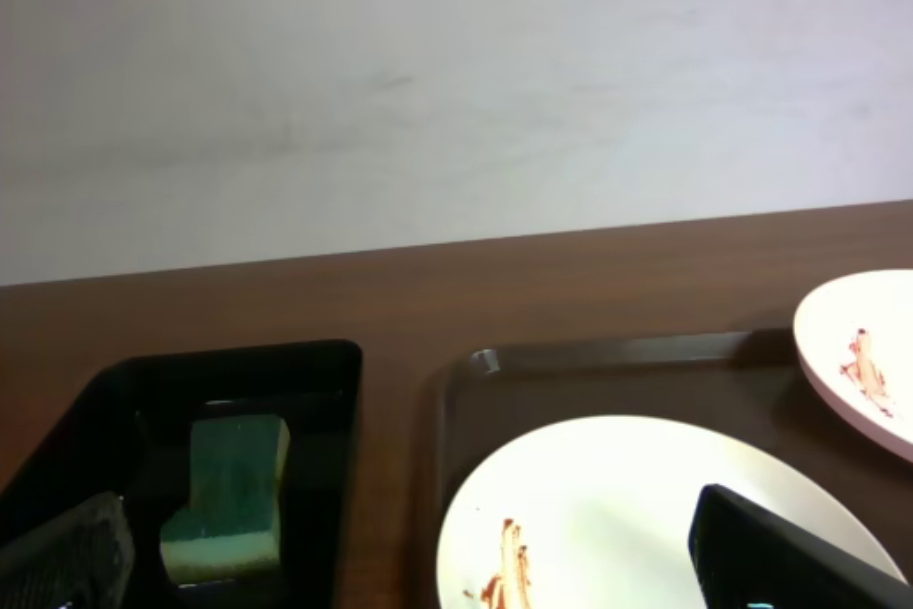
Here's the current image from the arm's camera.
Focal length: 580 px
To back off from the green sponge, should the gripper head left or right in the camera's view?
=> Right
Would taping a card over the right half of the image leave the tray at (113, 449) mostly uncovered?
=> Yes
